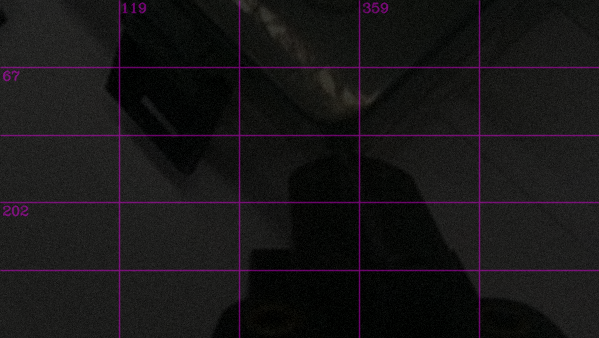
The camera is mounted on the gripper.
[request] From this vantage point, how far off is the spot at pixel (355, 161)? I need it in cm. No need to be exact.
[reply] Approx. 11 centimetres
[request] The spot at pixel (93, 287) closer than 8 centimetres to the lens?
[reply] Nope
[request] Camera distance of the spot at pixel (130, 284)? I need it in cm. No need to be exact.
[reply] Approx. 14 centimetres
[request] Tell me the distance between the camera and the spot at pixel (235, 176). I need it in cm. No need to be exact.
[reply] Approx. 15 centimetres
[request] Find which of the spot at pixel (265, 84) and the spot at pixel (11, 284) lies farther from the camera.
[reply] The spot at pixel (11, 284)
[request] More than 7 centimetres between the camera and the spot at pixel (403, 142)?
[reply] Yep
